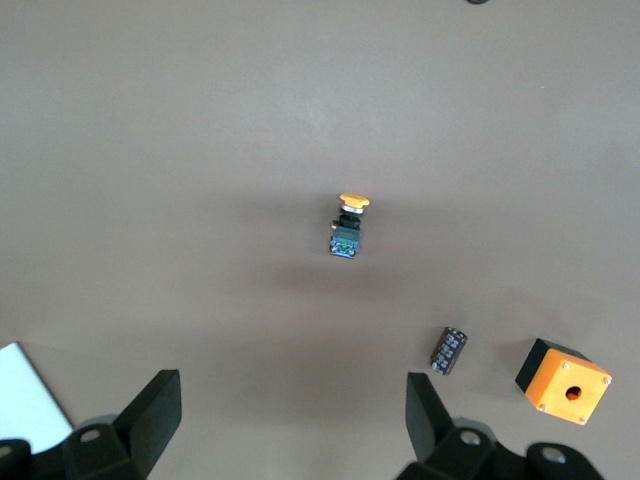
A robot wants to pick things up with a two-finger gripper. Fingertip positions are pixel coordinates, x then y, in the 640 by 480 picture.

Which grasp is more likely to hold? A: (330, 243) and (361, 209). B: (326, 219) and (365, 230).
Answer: B

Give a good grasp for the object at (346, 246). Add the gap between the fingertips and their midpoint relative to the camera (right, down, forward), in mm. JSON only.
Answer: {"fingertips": [[324, 220], [367, 228]], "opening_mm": 59, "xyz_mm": [31, -22, 515]}

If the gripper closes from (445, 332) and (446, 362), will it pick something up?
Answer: No

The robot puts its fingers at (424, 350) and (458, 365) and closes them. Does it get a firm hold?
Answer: Yes

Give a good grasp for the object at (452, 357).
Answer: [[430, 372], [451, 319]]

